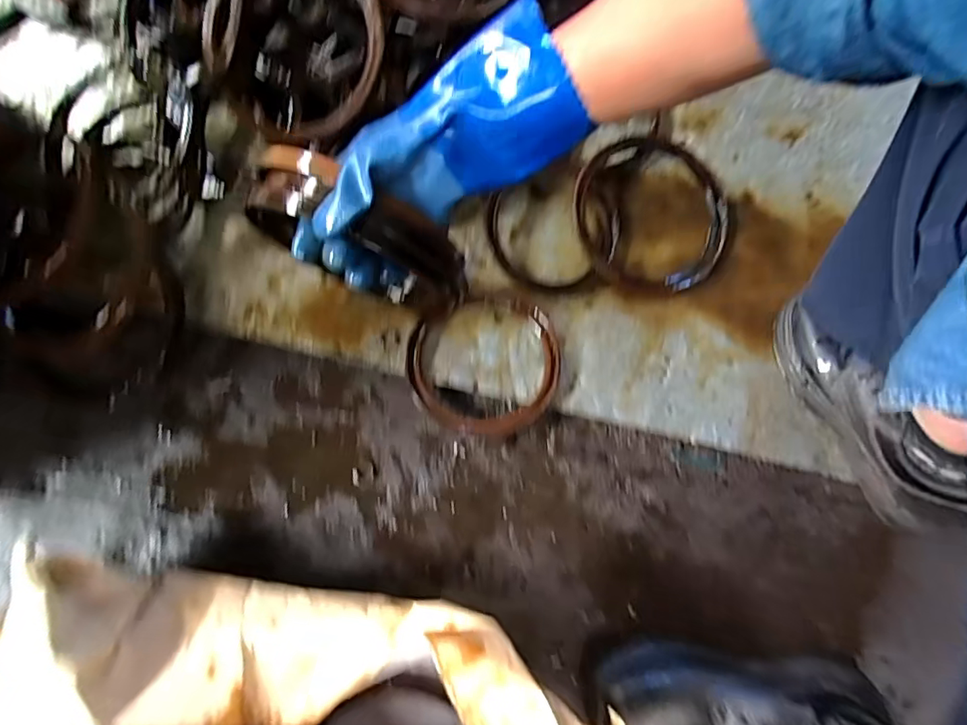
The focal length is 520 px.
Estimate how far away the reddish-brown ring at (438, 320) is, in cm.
55.7
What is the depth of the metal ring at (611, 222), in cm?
60.3
